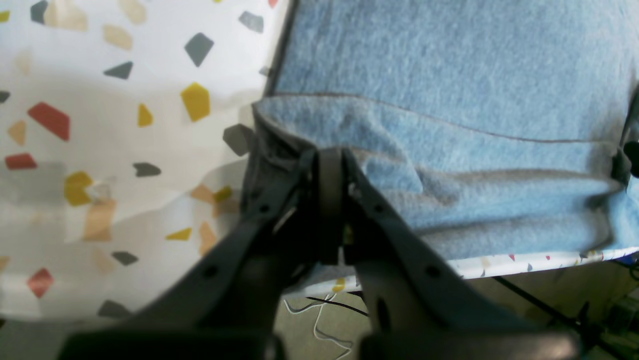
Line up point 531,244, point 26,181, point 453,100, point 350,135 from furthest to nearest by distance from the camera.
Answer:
point 531,244
point 453,100
point 350,135
point 26,181

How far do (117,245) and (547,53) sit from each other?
30.7 cm

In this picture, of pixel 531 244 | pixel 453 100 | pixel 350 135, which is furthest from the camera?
pixel 531 244

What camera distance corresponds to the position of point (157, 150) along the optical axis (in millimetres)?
112

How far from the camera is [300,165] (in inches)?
4.27

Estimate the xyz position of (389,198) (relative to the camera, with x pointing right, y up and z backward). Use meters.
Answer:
(0.039, -0.009, -0.162)

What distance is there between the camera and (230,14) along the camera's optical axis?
111 millimetres

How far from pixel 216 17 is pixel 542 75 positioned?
0.24 m

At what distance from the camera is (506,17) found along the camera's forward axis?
182 millimetres

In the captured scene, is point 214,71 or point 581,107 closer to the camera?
point 214,71

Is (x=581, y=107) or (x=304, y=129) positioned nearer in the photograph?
(x=304, y=129)

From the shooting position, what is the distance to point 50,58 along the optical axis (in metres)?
0.09

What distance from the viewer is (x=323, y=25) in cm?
12.8

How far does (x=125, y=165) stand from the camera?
4.26 inches

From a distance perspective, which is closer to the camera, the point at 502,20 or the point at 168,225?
the point at 168,225

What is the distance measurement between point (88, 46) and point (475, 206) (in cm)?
22.5

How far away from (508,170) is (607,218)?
0.20 meters

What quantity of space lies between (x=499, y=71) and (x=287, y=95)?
0.515ft

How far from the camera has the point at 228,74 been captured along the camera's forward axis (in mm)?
116

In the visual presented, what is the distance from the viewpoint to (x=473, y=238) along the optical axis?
7.79 inches

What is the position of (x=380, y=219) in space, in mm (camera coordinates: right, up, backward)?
(17, -11, -82)

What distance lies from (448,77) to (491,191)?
0.09m

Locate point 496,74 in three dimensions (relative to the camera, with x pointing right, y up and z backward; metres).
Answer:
(0.120, 0.076, -0.188)
